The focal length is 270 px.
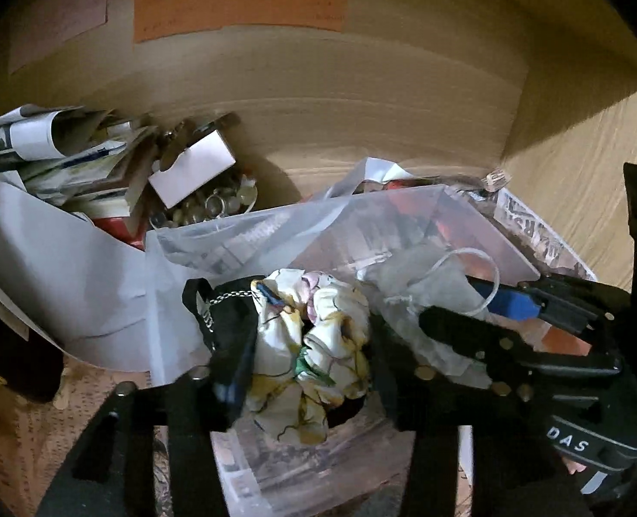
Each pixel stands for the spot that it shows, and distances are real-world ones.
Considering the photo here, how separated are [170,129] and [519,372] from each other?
31.9 cm

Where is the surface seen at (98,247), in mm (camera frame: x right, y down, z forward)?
(-164, -8, 148)

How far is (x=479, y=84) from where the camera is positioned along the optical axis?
10.07 inches

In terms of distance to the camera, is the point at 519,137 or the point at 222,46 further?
the point at 519,137

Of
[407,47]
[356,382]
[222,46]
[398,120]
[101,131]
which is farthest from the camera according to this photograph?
[398,120]

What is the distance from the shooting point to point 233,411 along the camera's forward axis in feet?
0.228

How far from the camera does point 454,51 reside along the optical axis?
0.218 m

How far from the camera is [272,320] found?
11.0 cm

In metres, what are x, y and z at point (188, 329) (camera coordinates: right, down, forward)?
(-0.080, 0.044, 0.145)

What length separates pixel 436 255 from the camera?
154 mm

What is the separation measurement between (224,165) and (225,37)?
0.130 meters

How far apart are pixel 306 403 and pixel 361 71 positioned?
29.4 cm

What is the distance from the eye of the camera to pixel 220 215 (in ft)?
0.695

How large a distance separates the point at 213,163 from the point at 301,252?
0.361 feet

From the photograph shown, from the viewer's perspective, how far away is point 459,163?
357 millimetres

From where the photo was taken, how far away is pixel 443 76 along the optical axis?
24.5 cm

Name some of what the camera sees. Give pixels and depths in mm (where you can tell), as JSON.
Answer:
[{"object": "floral scrunchie", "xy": [313, 348], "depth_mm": 103}, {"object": "thin silver chain", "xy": [236, 294]}, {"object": "clear plastic bin", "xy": [400, 219]}, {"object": "small white box", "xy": [193, 171], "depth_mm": 190}]
